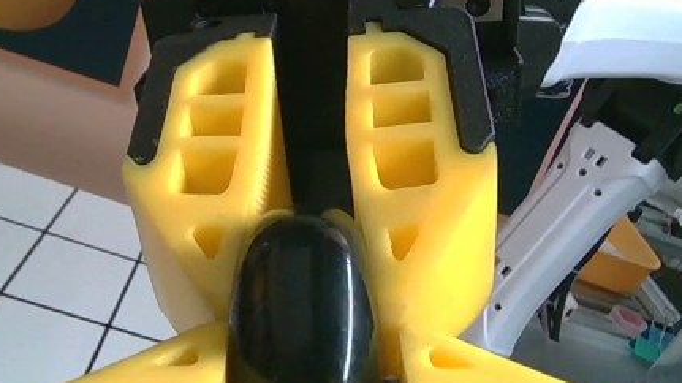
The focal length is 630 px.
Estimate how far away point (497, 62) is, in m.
0.16
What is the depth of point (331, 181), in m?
0.16
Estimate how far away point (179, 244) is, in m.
0.10
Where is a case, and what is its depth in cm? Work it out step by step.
Location: (303, 336)
Endpoints: (227, 368), (378, 357)
Apparent size = sqrt((378 - 227)^2 + (368 - 357)^2) = 151 px
True size: about 1.9 cm
Depth = focal length * true size / apparent size = 630 * 1.9 / 151 = 7.9 cm
